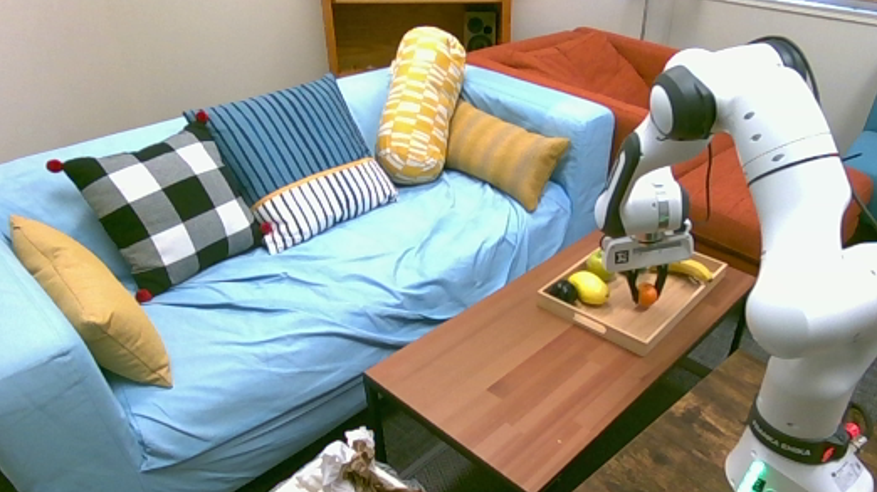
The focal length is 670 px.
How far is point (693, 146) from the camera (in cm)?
108.4
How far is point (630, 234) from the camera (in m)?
1.279
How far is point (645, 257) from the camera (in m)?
1.444
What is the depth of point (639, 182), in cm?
117.3
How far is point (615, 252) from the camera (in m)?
1.428
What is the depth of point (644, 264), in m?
1.452
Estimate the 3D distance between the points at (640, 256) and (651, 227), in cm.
17.2
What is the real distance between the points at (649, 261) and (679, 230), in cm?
9.3
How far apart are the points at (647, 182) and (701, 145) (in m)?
0.241
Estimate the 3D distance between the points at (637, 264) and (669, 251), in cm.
7.4
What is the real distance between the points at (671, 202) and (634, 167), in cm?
15.5
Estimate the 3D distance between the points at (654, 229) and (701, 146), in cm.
22.6
